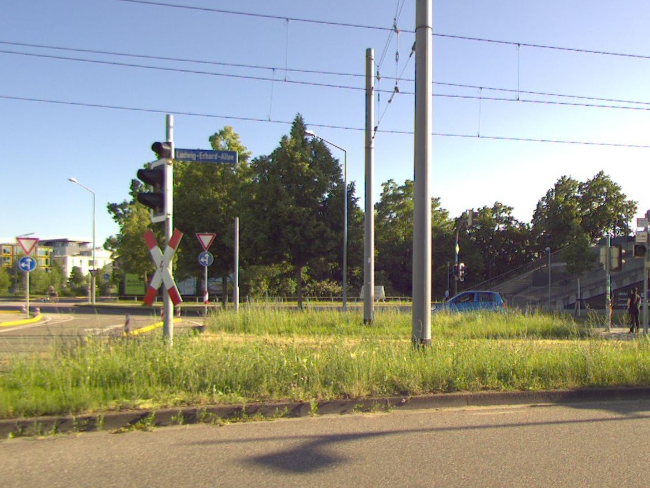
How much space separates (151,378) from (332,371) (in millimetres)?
2015

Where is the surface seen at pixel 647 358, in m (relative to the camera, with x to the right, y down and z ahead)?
(4.64, 1.57, 7.58)

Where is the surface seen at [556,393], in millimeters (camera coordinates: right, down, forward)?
(2863, 1778, 6666)

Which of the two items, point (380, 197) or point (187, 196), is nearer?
point (187, 196)

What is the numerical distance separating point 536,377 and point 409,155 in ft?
14.2

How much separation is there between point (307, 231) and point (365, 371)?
29.3 meters

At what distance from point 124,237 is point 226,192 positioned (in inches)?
443

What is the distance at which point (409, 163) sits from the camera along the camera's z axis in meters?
9.63

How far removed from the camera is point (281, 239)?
121 feet

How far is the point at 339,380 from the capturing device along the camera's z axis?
21.4 ft

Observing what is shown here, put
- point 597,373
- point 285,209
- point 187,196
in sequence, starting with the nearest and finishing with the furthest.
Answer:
point 597,373 → point 285,209 → point 187,196

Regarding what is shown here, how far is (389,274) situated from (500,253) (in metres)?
15.9

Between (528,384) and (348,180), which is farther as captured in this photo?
(348,180)

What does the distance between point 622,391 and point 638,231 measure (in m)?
12.7

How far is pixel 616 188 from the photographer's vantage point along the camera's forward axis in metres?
73.3

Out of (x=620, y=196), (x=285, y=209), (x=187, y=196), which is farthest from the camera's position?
(x=620, y=196)

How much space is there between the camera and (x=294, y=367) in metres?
7.03

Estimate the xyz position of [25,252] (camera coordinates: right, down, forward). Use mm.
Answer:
(-12254, 385, 25304)

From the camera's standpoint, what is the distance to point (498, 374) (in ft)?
23.1

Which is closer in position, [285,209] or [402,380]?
[402,380]

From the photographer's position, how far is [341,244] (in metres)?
34.0

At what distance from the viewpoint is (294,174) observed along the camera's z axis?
36.8 m

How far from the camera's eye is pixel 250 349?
295 inches
